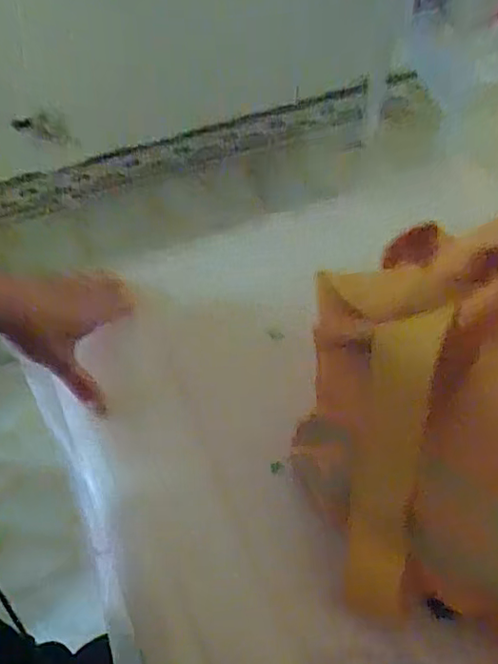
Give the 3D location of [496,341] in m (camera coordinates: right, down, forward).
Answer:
(0.126, 0.006, 0.291)

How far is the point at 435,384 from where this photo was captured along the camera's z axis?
12.44 inches

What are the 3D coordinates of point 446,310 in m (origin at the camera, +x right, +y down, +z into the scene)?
(0.097, -0.009, 0.286)

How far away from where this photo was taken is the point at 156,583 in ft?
1.379

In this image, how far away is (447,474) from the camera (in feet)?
1.110

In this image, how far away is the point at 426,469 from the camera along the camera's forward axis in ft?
1.119

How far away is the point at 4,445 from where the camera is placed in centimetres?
41.4

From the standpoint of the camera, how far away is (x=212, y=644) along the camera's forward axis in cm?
38.5

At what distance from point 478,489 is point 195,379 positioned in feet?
0.908

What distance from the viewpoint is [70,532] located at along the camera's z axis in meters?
0.428

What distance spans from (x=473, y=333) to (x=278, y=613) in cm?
25.1

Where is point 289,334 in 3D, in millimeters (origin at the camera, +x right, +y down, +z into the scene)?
(38, 6, 530)

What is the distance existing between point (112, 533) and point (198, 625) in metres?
0.103

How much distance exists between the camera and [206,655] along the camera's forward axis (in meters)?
0.380

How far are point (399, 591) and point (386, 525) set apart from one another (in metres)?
0.049

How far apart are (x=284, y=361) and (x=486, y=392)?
24.0 cm

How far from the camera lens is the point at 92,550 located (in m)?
0.427

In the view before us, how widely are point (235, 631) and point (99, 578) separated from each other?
0.117 m
